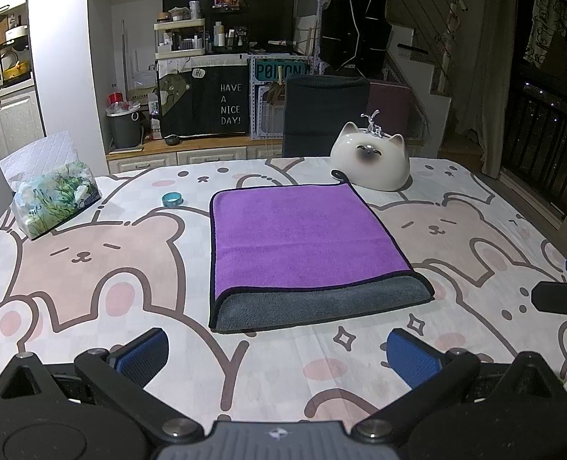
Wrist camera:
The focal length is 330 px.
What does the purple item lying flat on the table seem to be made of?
It seems to be made of soft fabric.

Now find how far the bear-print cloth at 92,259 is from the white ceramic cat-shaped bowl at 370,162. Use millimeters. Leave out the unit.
545

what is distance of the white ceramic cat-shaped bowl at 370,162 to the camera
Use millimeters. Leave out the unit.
650

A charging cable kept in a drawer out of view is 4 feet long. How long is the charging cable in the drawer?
4 feet

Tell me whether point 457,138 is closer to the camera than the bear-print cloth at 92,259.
no

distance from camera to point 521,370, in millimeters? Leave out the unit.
71

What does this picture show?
Two dark gripper jaws with blue pads face a table with a bear-patterned cover, on which lie a purple cloth with a grey band, a cat-shaped container and a few other items, with a cluttered room behind.

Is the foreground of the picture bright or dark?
Bright and evenly lit

